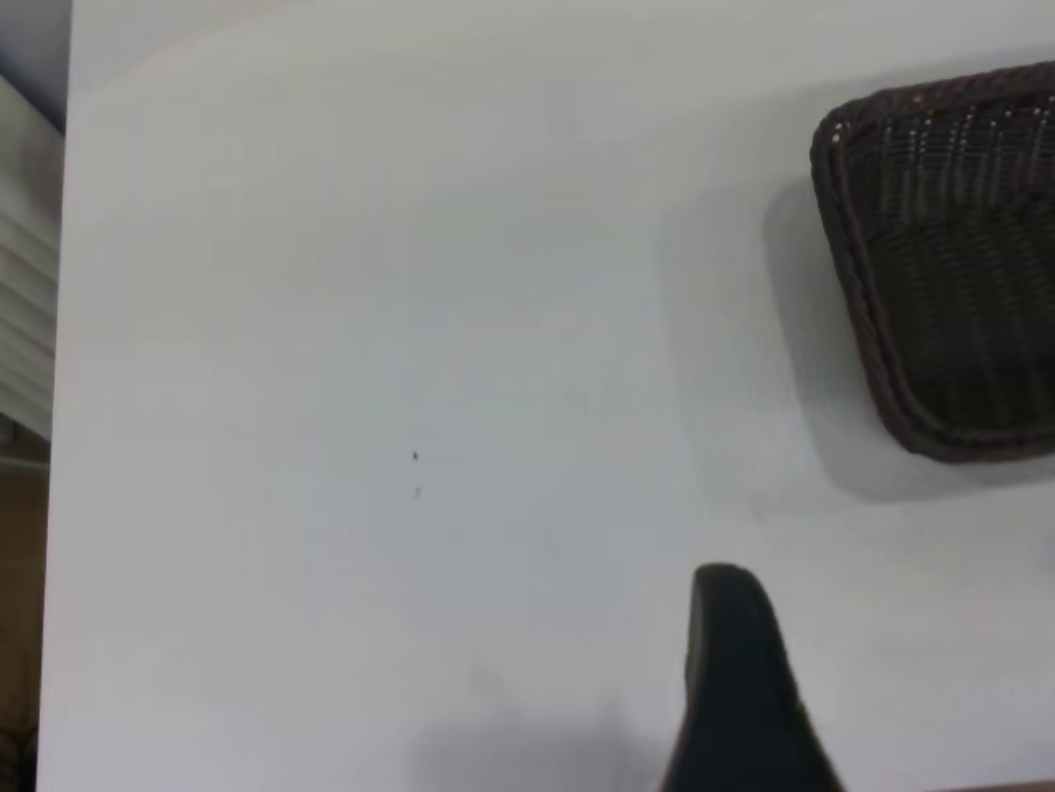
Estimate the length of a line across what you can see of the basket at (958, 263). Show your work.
True span ≈ 18.9 cm
Edge pixels: (932, 83), (932, 457)
Apparent span = 457 - 83 = 374 px
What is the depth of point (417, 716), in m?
0.54
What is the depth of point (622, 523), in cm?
55.9
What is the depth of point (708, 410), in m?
0.57
